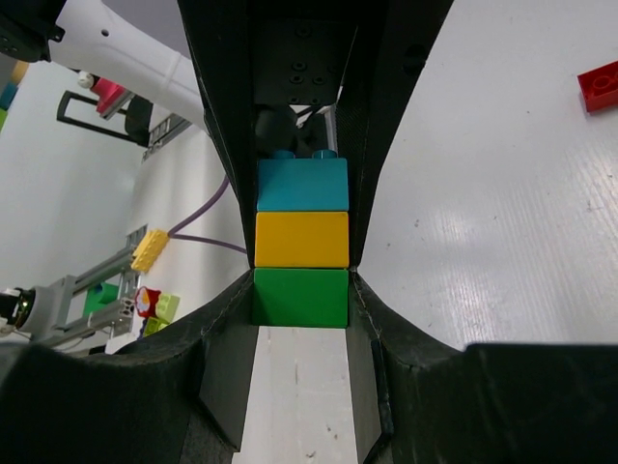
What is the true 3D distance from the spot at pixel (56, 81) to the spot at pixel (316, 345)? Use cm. 256.8 centimeters
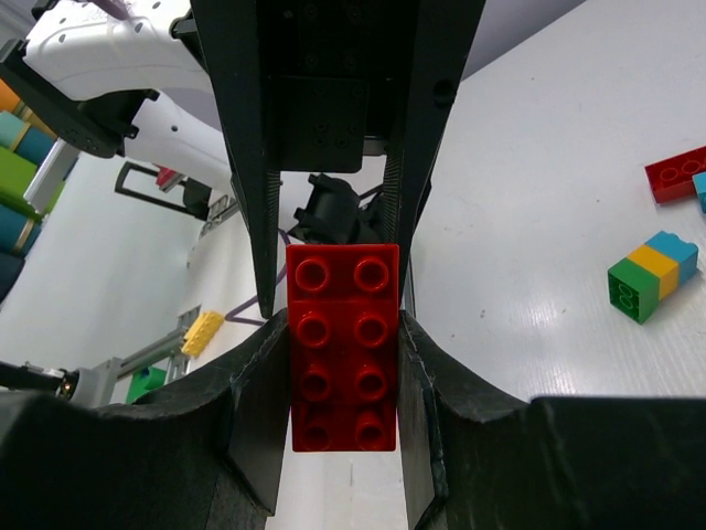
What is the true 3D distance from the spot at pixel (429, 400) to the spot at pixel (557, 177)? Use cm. 46.5 centimeters
